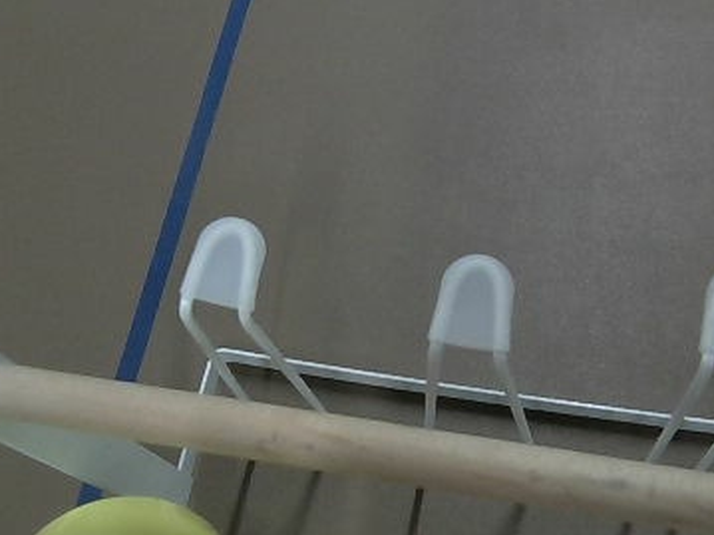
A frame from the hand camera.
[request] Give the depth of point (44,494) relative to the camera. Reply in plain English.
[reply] It's 0.394 m away.
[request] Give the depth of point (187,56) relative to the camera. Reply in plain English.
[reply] It's 0.481 m away.
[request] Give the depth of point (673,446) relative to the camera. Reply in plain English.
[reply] It's 0.366 m away.
